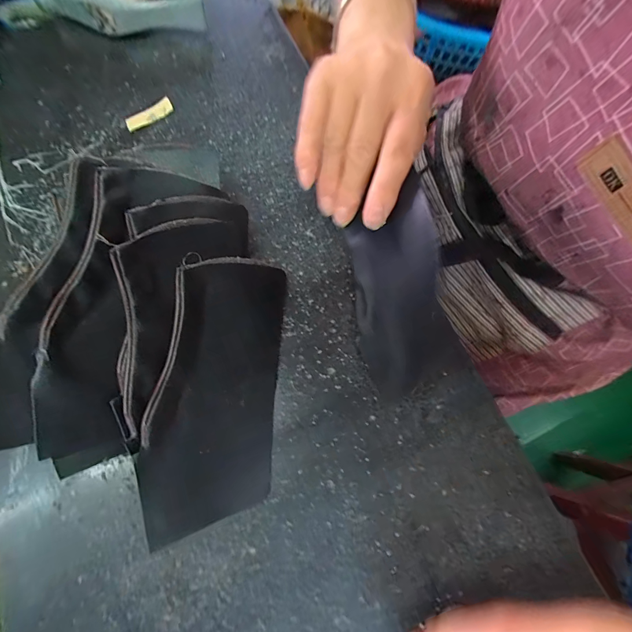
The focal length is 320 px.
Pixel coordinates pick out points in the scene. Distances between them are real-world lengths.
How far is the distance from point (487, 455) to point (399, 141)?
0.644 ft

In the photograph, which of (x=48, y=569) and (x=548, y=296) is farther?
(x=548, y=296)

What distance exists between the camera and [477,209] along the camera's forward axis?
0.287 meters

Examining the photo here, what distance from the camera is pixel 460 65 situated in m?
0.588

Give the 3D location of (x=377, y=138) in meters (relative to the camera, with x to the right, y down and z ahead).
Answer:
(0.035, -0.101, 0.184)

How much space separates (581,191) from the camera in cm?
18.6

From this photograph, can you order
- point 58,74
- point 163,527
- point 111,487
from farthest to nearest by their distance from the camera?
1. point 58,74
2. point 111,487
3. point 163,527

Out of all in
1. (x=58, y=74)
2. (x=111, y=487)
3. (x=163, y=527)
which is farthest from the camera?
(x=58, y=74)

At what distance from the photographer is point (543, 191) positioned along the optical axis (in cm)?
20.6

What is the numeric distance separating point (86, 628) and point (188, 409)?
0.122 metres

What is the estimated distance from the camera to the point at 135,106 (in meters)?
0.261

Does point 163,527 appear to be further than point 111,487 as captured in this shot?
No

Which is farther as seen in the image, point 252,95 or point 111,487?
point 252,95

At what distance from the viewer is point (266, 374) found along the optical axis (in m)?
0.207

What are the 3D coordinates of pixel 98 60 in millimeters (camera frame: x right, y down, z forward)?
(-183, -215, 272)

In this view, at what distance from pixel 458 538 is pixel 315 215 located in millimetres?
229

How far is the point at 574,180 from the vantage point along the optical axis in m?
0.188

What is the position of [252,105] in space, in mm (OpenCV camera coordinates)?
(-53, -177, 271)

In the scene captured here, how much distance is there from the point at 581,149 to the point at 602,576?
2.571 feet

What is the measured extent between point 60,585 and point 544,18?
1.338ft

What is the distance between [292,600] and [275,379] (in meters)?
0.120

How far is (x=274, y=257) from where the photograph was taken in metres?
0.233

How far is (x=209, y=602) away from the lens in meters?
0.175
